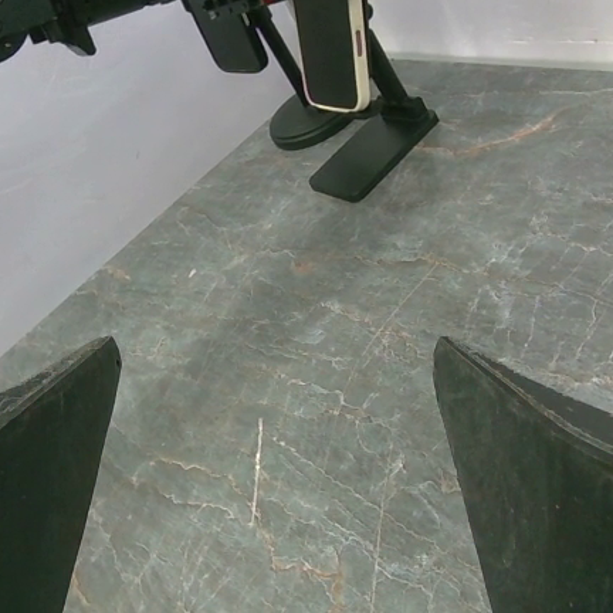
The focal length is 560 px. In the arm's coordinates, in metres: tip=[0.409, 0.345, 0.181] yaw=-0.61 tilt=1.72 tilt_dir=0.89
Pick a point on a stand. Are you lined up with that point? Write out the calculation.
Stand: at (365, 159)
Going straight down, the gripper lands at: (446, 576)
Gap right in the image ≈ 0.011 m (measured in the arm's xy plane; from this camera angle, the point appears left of the landing spot)
Gap up in the image ≈ 0.341 m
Image right, in the arm's axes = (cos(yaw), sin(yaw)) = (cos(-0.61), sin(-0.61)) = (0.820, -0.573)
Image up, in the arm's axes = (-sin(yaw), cos(yaw)) = (0.573, 0.820)
Move = gap right × image right + gap up × image up = 0.011 × (0.820, -0.573) + 0.341 × (0.573, 0.820) = (0.204, 0.273) m
Target = tip + move = (0.409, 0.345) + (0.204, 0.273) = (0.613, 0.618) m
Distance to move = √(0.204² + 0.273²) = 0.341 m
Lined up (within 0.02 m)? 0.341 ≥ 0.02, so no
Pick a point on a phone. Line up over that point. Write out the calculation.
Phone: at (335, 39)
Going straight down, the gripper lands at: (446, 576)
Gap right in the image ≈ 0.028 m (measured in the arm's xy plane; from this camera angle, the point appears left of the landing spot)
Gap up in the image ≈ 0.350 m
Image right, in the arm's axes = (cos(yaw), sin(yaw)) = (cos(-0.61), sin(-0.61)) = (0.820, -0.573)
Image up, in the arm's axes = (-sin(yaw), cos(yaw)) = (0.573, 0.820)
Move = gap right × image right + gap up × image up = 0.028 × (0.820, -0.573) + 0.350 × (0.573, 0.820) = (0.224, 0.271) m
Target = tip + move = (0.409, 0.345) + (0.224, 0.271) = (0.633, 0.616) m
Distance to move = √(0.224² + 0.271²) = 0.352 m
Lined up before moving (within 0.02 m)? 0.352 ≥ 0.02, so no
